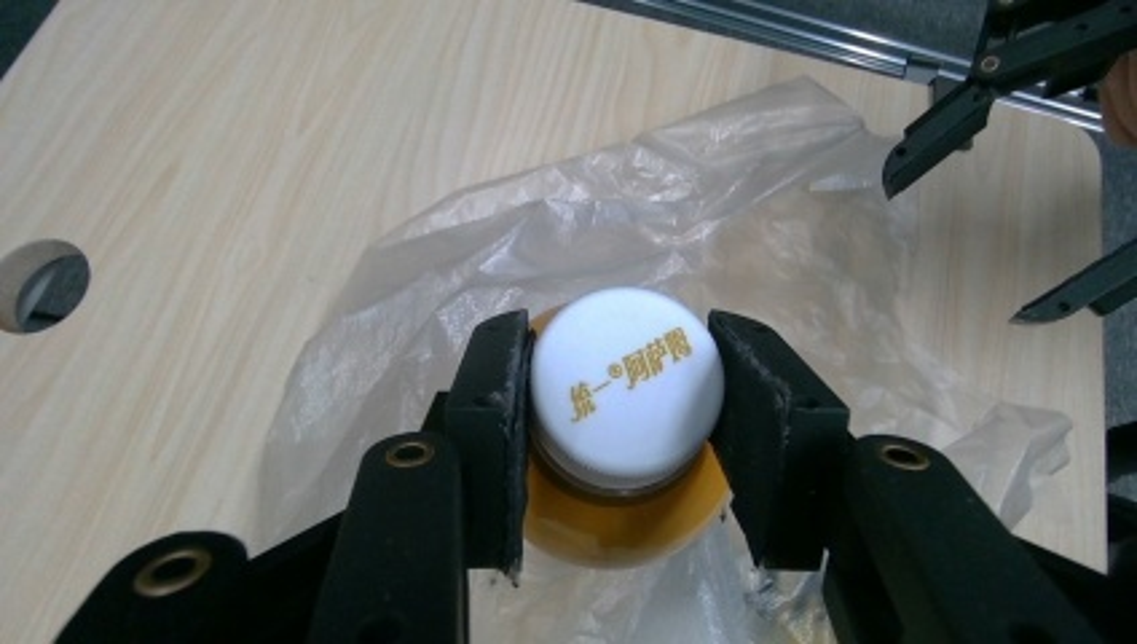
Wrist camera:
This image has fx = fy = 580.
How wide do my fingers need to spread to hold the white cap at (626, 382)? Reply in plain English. A gripper closing on the white cap at (626, 382) needs an opening of about 0.03 m.
